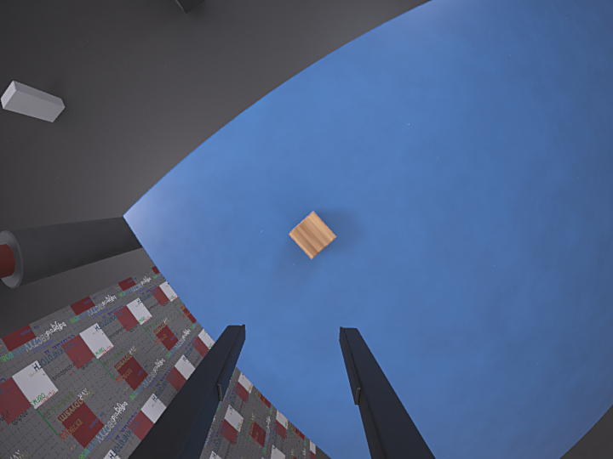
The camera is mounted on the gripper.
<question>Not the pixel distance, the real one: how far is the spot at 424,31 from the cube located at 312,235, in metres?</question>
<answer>about 0.286 metres</answer>
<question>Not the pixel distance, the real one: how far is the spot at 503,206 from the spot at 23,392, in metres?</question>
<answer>about 0.744 metres</answer>
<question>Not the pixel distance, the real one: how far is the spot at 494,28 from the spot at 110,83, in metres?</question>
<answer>about 1.488 metres</answer>
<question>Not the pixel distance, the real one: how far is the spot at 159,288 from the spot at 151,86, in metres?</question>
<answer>about 0.876 metres</answer>
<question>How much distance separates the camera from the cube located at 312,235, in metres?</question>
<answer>about 0.295 metres</answer>
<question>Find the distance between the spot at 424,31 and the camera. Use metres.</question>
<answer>about 0.306 metres</answer>
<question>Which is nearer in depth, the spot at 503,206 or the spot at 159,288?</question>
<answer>the spot at 503,206</answer>
